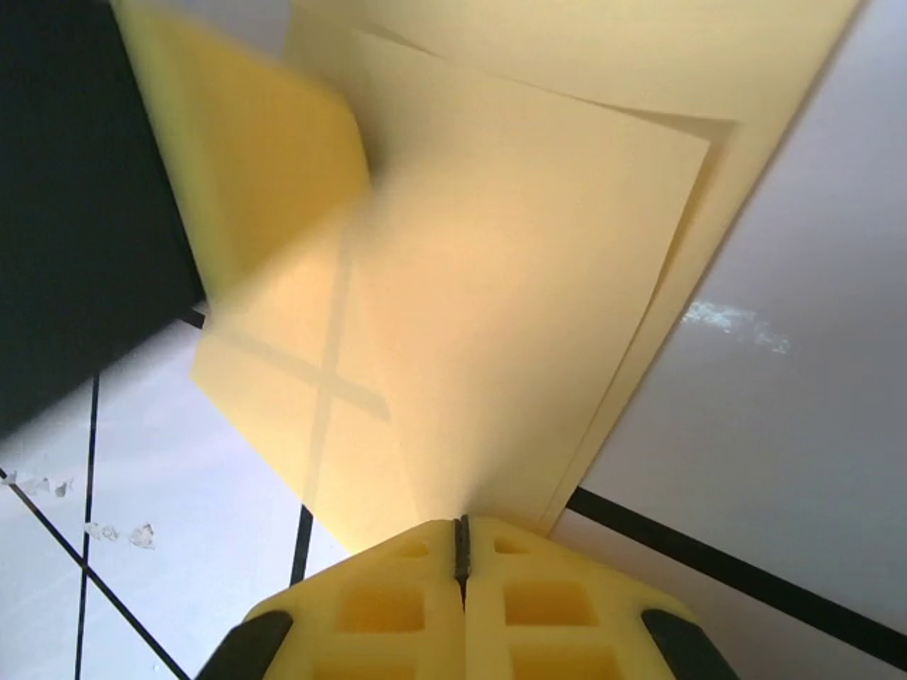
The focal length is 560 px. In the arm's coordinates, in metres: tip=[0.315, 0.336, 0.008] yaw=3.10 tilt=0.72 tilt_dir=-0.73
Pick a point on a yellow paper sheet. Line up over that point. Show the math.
Yellow paper sheet: at (539, 284)
Where the gripper would land: (473, 547)
Gap right in the image ≈ 0.014 m
Gap up in the image ≈ 0.044 m
Image right, in the arm's axes = (cos(yaw), sin(yaw)) = (cos(3.10), sin(3.10)) = (-0.999, 0.042)
Image up, in the arm's axes = (-sin(yaw), cos(yaw)) = (-0.042, -0.999)
Move = gap right × image right + gap up × image up = 0.014 × (-0.999, 0.042) + 0.044 × (-0.042, -0.999) = (-0.016, -0.043) m
Goal = tip + move = (0.315, 0.336) + (-0.016, -0.043) = (0.299, 0.293) m
Length of the move = √((-0.016)² + (-0.043)²) = 0.046 m
Lined up before moving (within 0.02 m)? 0.046 ≥ 0.02, so no
